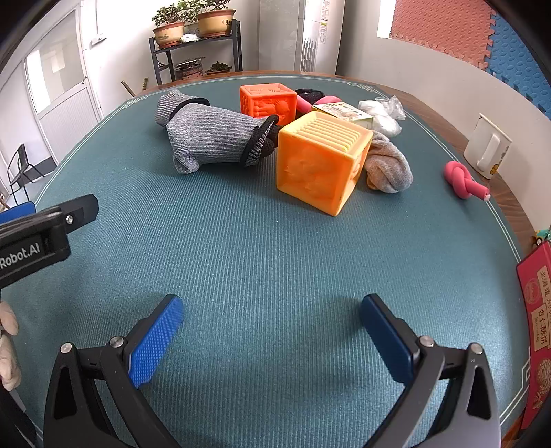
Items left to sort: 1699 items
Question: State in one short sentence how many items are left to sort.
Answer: There are 1699 items left to sort.

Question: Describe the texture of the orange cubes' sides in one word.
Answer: Ridged

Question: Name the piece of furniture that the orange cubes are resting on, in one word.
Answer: Table

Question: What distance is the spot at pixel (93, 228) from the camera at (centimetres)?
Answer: 14.4

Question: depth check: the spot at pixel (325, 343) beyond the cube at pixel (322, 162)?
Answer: No.

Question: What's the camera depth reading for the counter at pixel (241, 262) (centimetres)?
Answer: 13.0

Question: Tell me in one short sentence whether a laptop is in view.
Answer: No, there is no laptop in view.

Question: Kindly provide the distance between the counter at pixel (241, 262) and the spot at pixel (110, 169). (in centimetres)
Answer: 22.3

